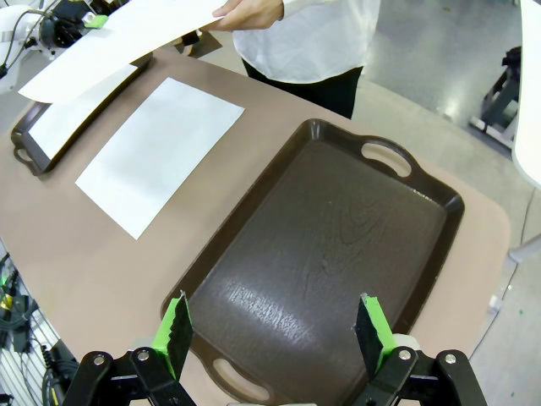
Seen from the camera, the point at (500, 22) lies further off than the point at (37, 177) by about 149 cm.
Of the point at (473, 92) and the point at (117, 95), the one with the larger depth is the point at (473, 92).
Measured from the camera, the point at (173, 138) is 53 cm away.
